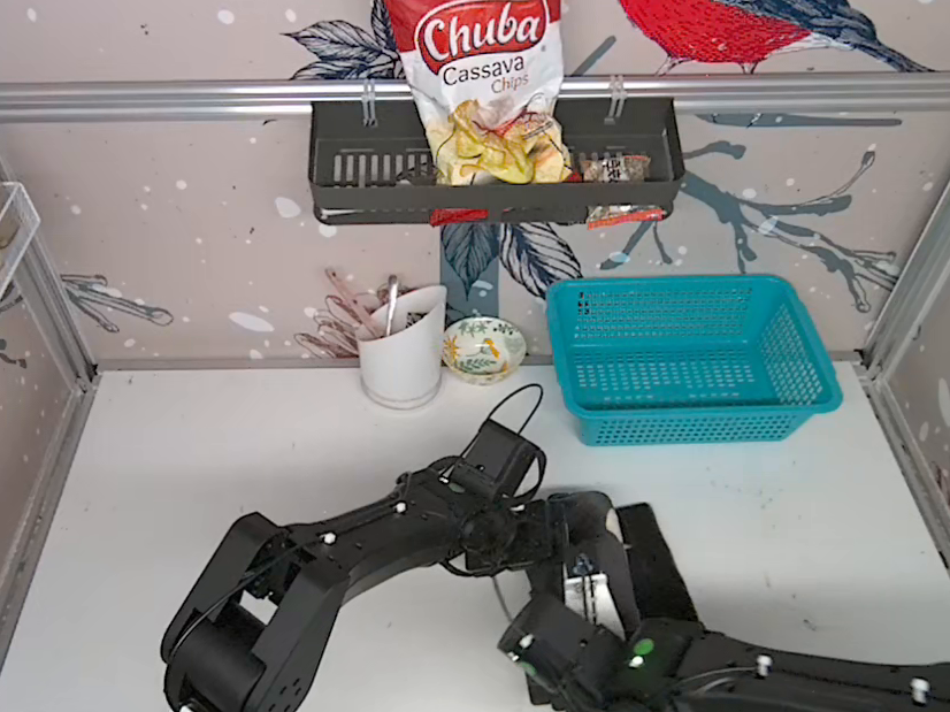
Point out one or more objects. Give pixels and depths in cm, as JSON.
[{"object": "teal plastic basket", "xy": [640, 359], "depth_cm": 123.7}, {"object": "red Chuba chips bag", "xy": [477, 28], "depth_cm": 80.7}, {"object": "small patterned bowl", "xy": [481, 349], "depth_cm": 123.6}, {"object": "white utensil cup", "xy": [403, 369], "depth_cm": 113.0}]
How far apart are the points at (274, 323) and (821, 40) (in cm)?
78.7
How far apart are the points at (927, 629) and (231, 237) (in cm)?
99.6
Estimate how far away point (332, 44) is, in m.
0.94
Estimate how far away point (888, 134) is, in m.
1.03
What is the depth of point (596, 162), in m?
0.93
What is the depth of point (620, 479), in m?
1.10
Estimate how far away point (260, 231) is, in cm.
113.0
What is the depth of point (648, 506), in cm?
105.8
